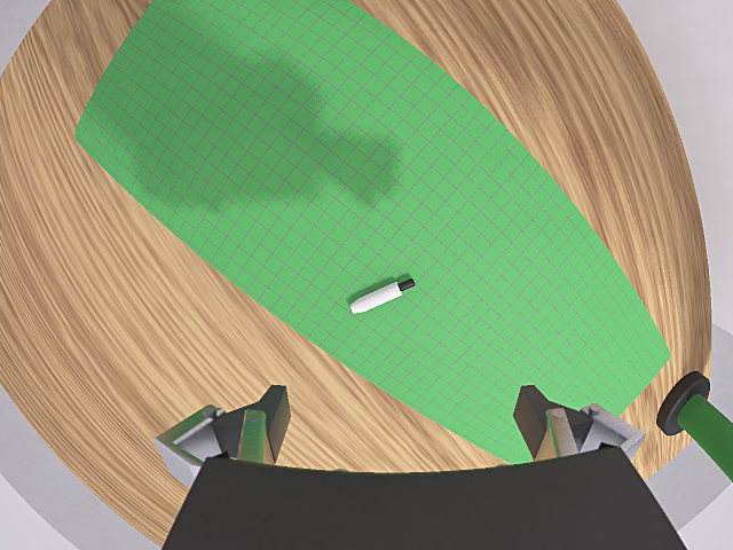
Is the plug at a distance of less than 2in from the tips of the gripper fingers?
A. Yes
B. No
B.
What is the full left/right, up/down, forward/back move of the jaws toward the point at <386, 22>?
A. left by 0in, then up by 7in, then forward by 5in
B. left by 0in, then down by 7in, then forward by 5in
A.
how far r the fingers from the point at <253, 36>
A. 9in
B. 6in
A.
